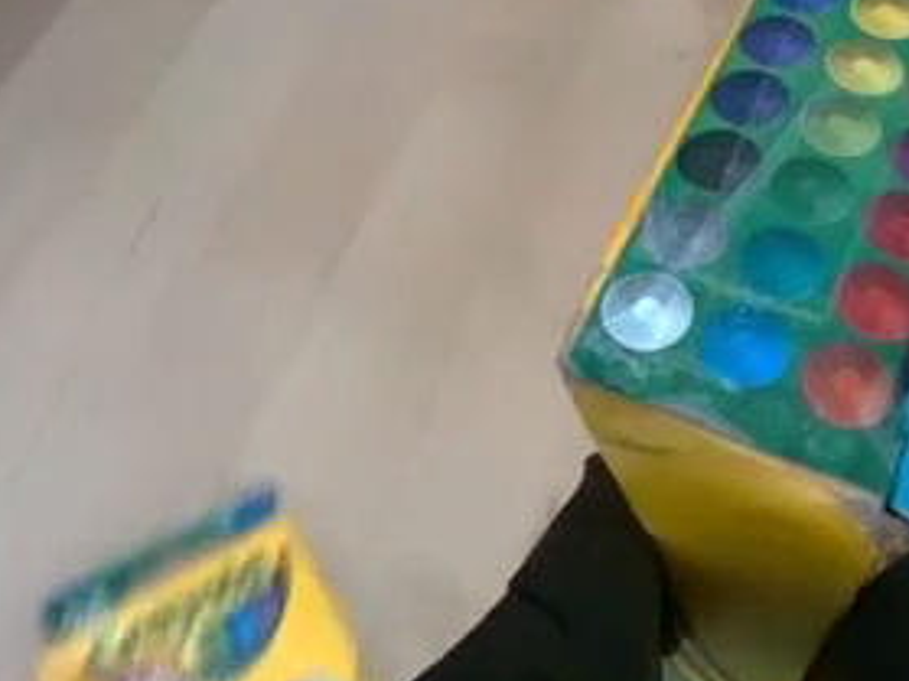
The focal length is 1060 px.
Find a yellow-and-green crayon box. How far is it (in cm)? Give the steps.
Position in the image: (197, 627)
Edges: (50, 599), (333, 599)
Apparent span = 333 − 50 = 283 px
Real span ≈ 8.0 cm
Depth = focal length × real span ÷ apparent span = 1060 × 8.0 ÷ 283 = 30.0 cm
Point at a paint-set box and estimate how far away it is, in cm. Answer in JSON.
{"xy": [770, 392], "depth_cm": 8.0}
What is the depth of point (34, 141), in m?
0.367
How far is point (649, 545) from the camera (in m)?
0.085
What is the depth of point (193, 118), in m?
0.381
